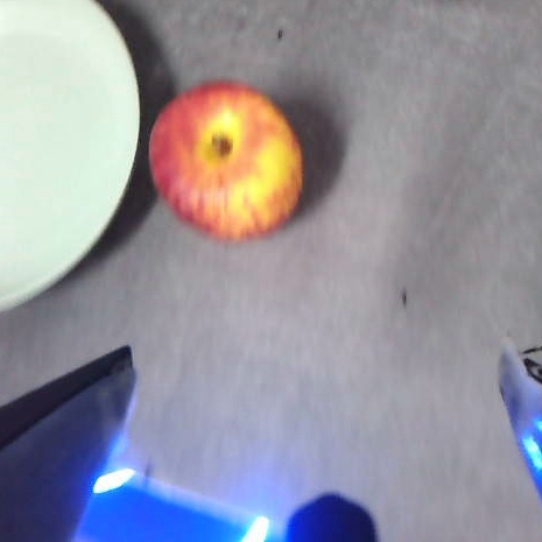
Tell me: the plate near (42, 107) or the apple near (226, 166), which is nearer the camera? It's the apple.
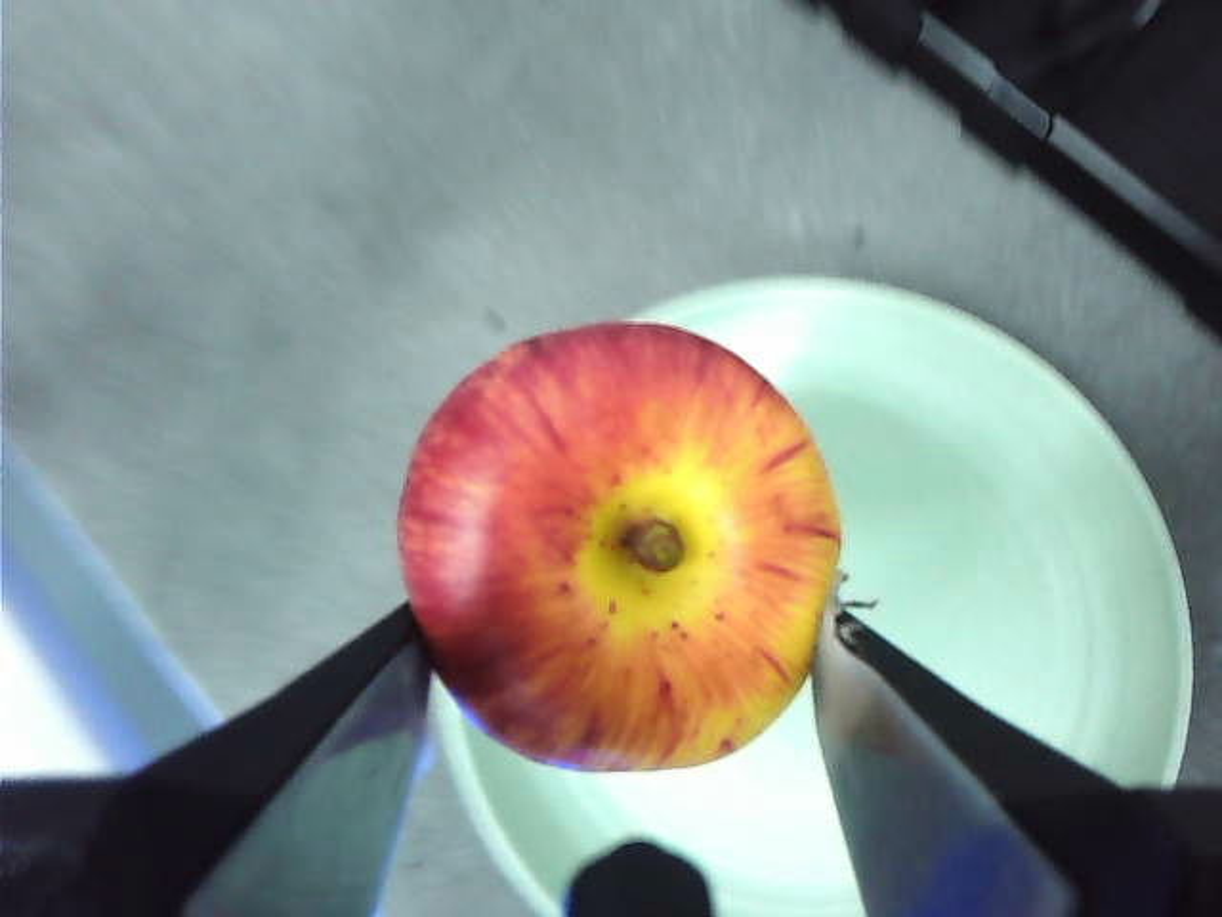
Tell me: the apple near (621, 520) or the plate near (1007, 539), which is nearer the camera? It's the apple.
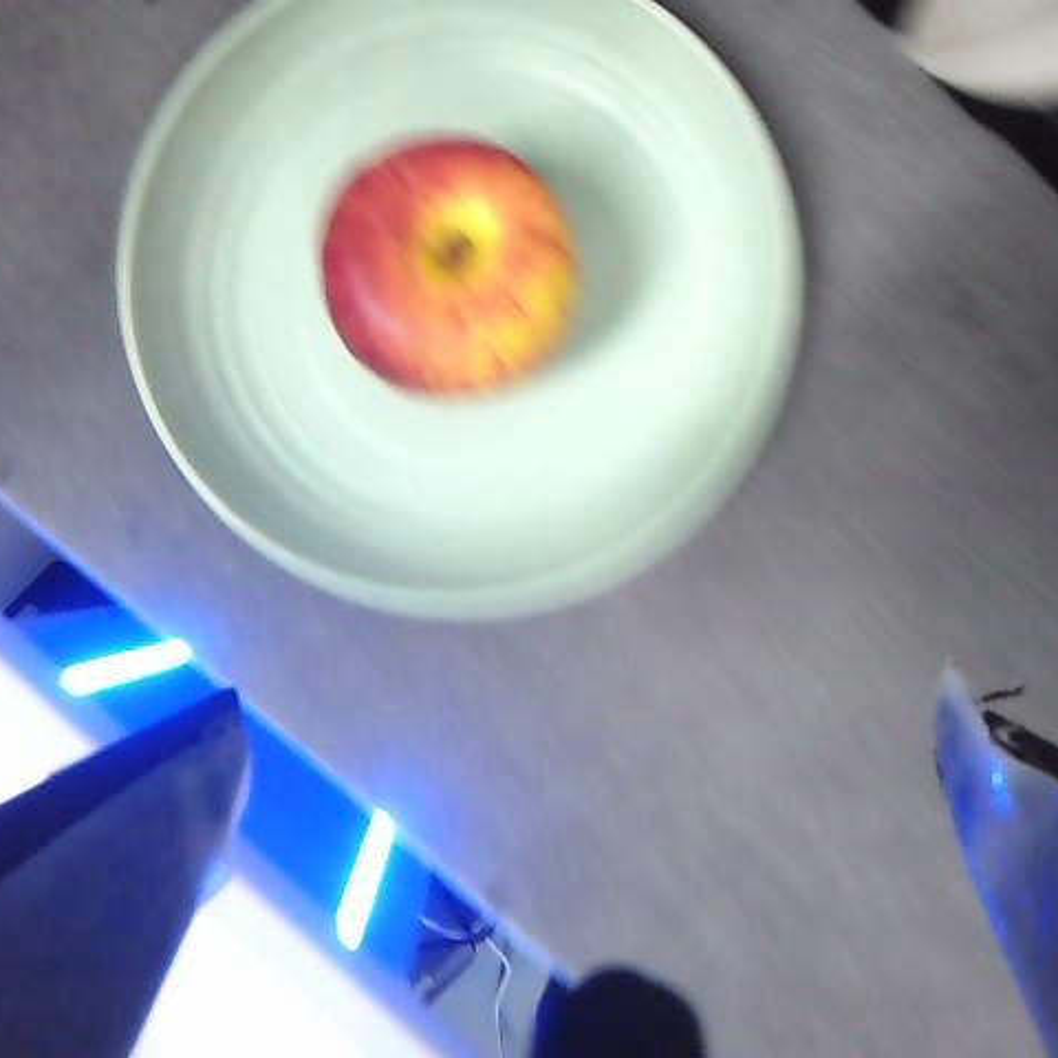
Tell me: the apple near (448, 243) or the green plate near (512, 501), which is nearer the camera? It's the apple.
